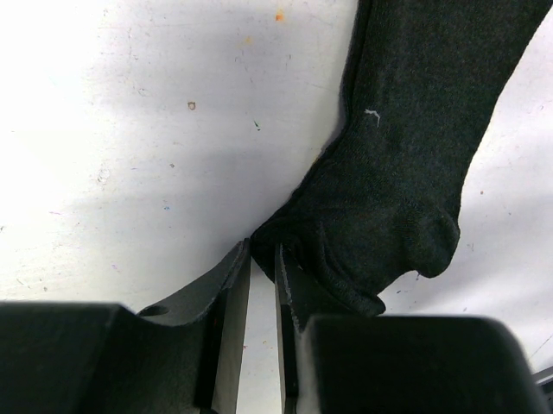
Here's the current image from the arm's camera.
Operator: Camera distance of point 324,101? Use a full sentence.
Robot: The z-distance from the camera to point 324,101 is 13.7 centimeters.
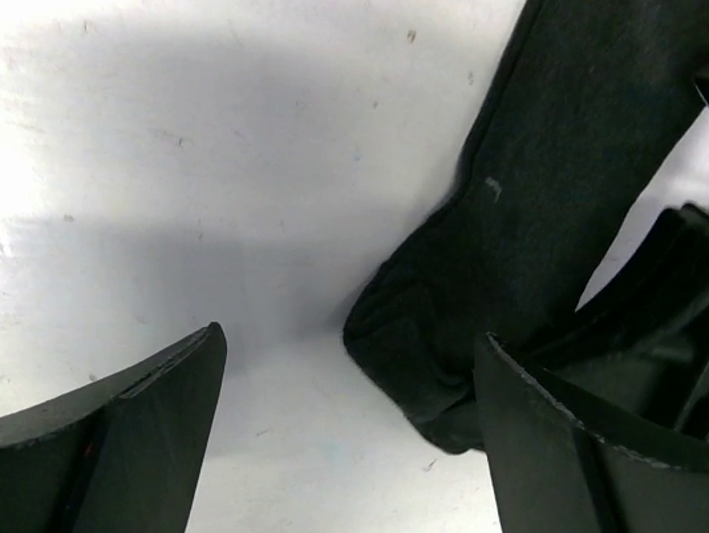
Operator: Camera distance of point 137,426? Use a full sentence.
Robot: The z-distance from the camera to point 137,426 is 9.5 centimeters.
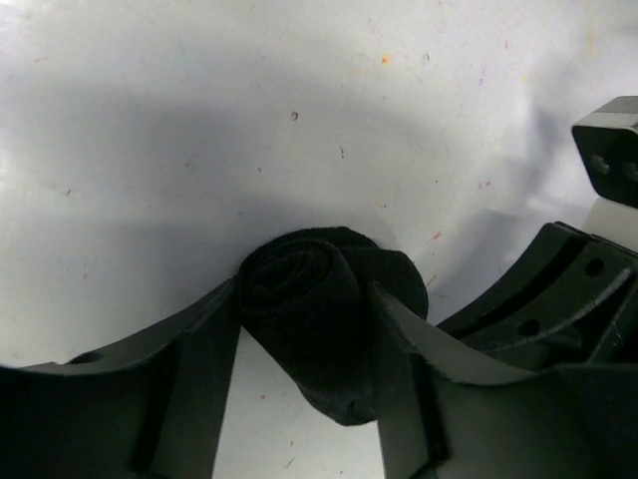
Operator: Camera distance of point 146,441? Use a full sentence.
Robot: The z-distance from the camera to point 146,441 is 6.9 centimeters.
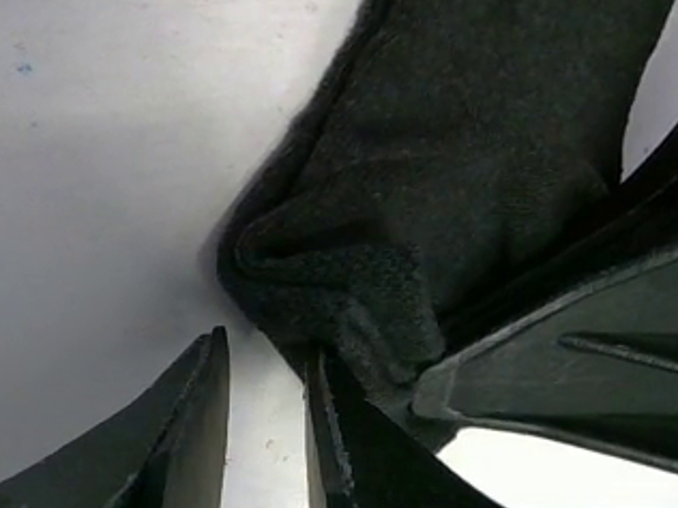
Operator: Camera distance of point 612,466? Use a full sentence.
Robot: The z-distance from the camera to point 612,466 is 30.1 centimeters.
